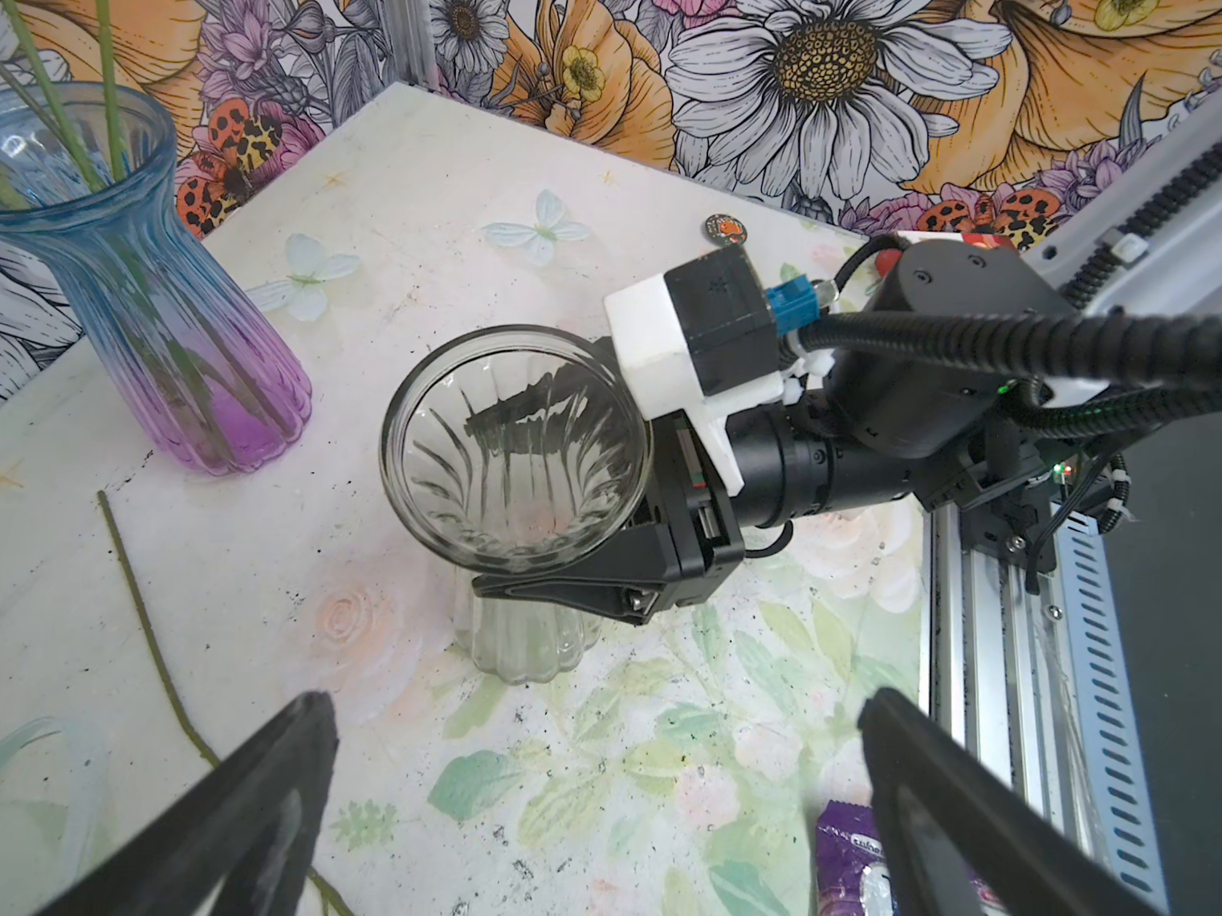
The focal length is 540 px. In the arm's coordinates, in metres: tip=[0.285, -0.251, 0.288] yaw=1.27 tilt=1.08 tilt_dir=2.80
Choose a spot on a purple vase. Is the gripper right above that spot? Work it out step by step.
Purple vase: at (210, 379)
Spot straight below the gripper: (562, 796)
Error right in the image ≈ -0.232 m
Error up in the image ≈ 0.209 m
Image right, in the arm's axes = (cos(yaw), sin(yaw)) = (cos(1.27), sin(1.27)) = (0.296, 0.955)
Image up, in the arm's axes = (-sin(yaw), cos(yaw)) = (-0.955, 0.296)
Move = error right · image right + error up · image up = -0.232 · (0.296, 0.955) + 0.209 · (-0.955, 0.296) = (-0.268, -0.160) m
Goal = tip + move = (0.285, -0.251) + (-0.268, -0.160) = (0.017, -0.411) m
Distance to move = √((-0.268)² + (-0.160)²) = 0.312 m
Lined up (within 0.02 m)? 0.312 ≥ 0.02, so no
